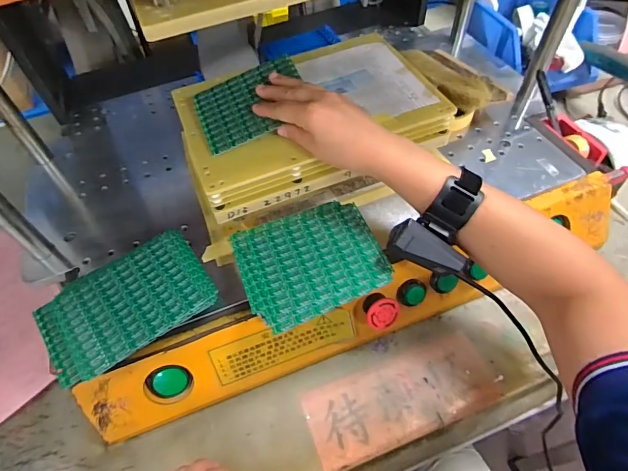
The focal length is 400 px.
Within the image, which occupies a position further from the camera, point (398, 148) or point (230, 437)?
point (230, 437)

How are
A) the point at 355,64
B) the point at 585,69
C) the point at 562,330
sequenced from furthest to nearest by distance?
the point at 585,69
the point at 355,64
the point at 562,330

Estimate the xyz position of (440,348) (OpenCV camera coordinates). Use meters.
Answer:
(0.147, 0.132, 0.471)

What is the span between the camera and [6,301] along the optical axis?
0.53 m

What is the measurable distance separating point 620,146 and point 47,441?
2.720ft

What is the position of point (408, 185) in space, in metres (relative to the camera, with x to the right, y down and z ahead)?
(0.087, -0.046, 0.374)

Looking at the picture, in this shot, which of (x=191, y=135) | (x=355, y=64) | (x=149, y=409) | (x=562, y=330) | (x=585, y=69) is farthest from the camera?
(x=585, y=69)

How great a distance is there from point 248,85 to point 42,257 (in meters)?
0.32

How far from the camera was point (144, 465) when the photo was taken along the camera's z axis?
40.6 centimetres

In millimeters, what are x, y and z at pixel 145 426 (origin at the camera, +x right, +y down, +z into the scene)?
(-178, 201, 413)

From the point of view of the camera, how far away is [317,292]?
1.251 feet

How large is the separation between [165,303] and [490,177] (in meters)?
0.41

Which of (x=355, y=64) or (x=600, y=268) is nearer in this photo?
(x=600, y=268)

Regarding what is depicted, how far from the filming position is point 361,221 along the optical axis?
16.79 inches

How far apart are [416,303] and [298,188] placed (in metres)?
0.19

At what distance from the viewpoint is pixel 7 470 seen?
0.40 m

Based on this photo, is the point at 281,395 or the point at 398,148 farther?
the point at 281,395

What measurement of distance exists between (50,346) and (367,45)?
0.51 m

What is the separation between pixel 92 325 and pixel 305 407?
235 mm

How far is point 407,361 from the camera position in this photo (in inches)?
18.17

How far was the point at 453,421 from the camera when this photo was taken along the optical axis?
42.2cm

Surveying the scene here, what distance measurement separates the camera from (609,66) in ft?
2.09

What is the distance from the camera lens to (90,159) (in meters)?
0.62
